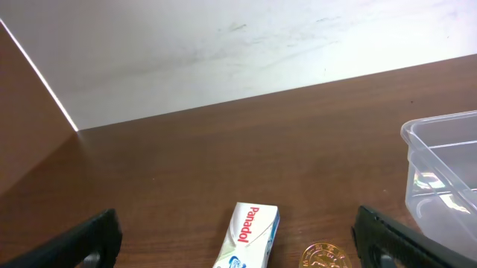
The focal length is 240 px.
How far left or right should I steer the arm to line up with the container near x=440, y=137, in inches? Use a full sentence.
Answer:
Lining my fingers up with the container near x=440, y=137 takes a sideways move of 7.6 inches right.
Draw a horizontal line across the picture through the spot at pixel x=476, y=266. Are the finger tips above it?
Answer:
Yes.
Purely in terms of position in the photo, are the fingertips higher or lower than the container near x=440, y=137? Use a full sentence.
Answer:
In the photo, the fingertips appear lower than the container near x=440, y=137.
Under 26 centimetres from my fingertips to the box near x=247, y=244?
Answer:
Yes.
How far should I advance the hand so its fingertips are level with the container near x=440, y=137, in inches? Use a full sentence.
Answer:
The forward offset of the container near x=440, y=137 from the gripper's fingertips along the tool axis is 5.3 inches.
